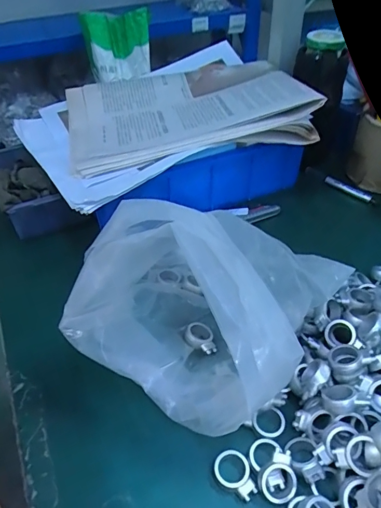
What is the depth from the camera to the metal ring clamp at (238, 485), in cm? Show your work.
Edges: (230, 449), (246, 502)
True span across the line of sight ≈ 4.0 cm
Span in pixels = √((246 - 230)² + (502 - 449)²) = 55 px
Focal length ≈ 400 px
Distance = focal length · true span / span in pixels = 400 · 4.0 / 55 = 29.1 cm
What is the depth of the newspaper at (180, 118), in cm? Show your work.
Edges: (69, 153), (326, 98)
True span across the line of sight ≈ 31.3 cm
Span in pixels = √((326 - 69)² + (153 - 98)²) = 263 px
Distance = focal length · true span / span in pixels = 400 · 31.3 / 263 = 47.6 cm
